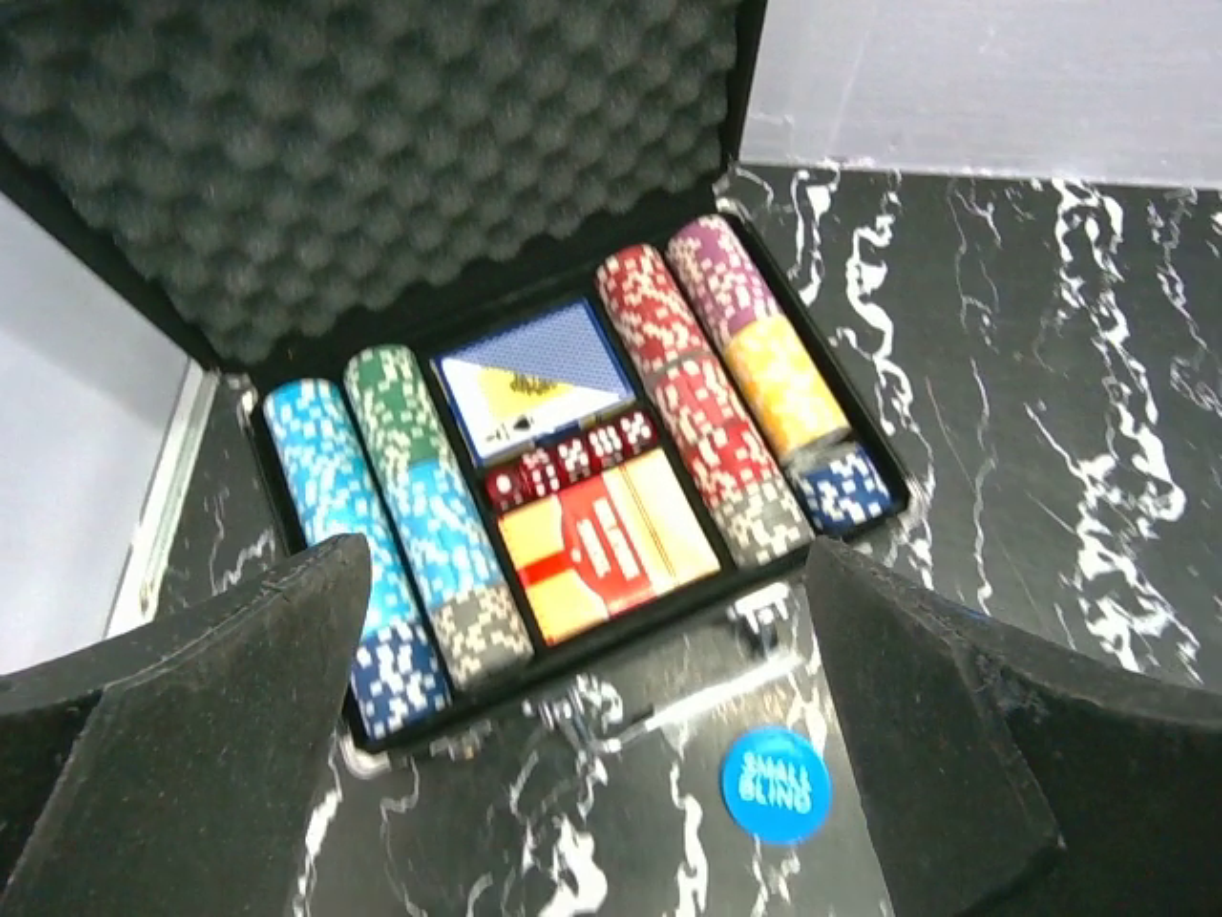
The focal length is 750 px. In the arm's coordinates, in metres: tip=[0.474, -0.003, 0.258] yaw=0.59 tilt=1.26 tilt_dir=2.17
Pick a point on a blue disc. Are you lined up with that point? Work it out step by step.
Blue disc: at (774, 774)
Where the gripper would land if it went straight down: (605, 681)
Error right in the picture ≈ 0.080 m
Error up in the picture ≈ -0.043 m
Picture right, in the arm's axes = (cos(yaw), sin(yaw)) = (cos(0.59), sin(0.59)) = (0.831, 0.556)
Picture up, in the arm's axes = (-sin(yaw), cos(yaw)) = (-0.556, 0.831)
Move = error right * picture right + error up * picture up = 0.080 * (0.831, 0.556) + (-0.043) * (-0.556, 0.831) = (0.090, 0.009) m
Target = tip + move = (0.474, -0.003) + (0.090, 0.009) = (0.564, 0.006) m
Length of the move = sqrt(0.090^2 + 0.009^2) = 0.090 m
Lined up (within 0.02 m)? 0.090 >= 0.02, so no
